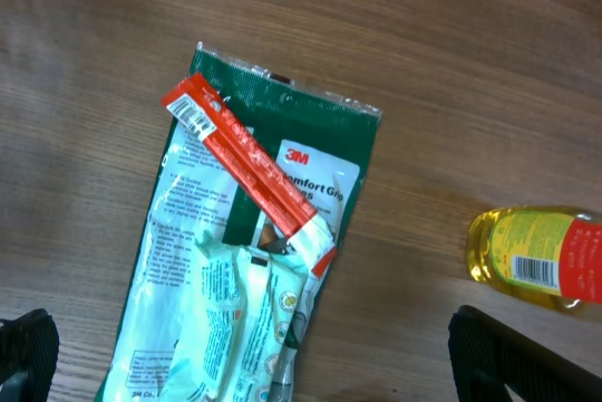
Which is horizontally closer to the image's left edge, the green packet located at column 313, row 127 or the small bottle located at column 542, row 249?
the green packet
Is the list [the small bottle located at column 542, row 249, the green packet located at column 313, row 127] already sorted by image x from largest to smallest, with x growing rightward?
yes
